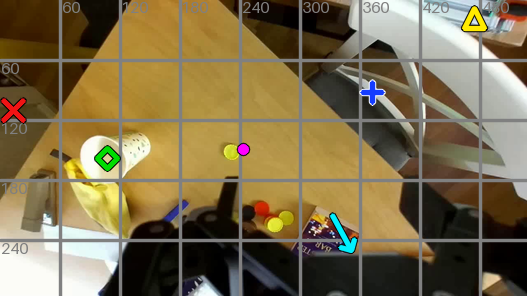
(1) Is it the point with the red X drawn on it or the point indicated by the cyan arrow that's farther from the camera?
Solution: the point with the red X drawn on it
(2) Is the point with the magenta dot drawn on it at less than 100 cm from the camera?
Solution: yes
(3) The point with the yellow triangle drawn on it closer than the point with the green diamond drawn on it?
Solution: yes
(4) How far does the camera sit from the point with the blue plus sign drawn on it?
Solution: 74.4 cm
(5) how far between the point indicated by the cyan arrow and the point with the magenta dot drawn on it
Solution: 31.0 cm
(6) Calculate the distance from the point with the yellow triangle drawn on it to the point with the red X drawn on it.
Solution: 165.3 cm
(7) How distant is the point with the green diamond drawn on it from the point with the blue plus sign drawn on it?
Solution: 61.7 cm
